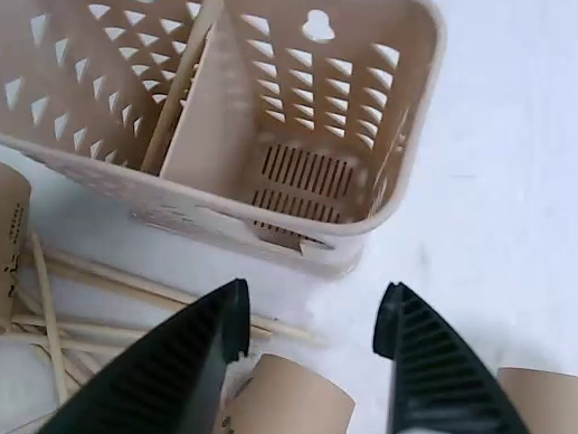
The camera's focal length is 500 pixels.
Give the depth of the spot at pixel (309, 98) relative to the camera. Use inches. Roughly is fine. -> approx. 10 in
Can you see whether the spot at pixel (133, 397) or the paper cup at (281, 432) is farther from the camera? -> the paper cup at (281, 432)
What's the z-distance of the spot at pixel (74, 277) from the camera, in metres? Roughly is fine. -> approx. 0.31 m
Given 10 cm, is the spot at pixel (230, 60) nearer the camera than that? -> no
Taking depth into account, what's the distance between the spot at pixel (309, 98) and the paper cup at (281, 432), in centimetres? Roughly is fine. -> approx. 16 cm
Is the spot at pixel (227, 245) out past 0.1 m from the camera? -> yes
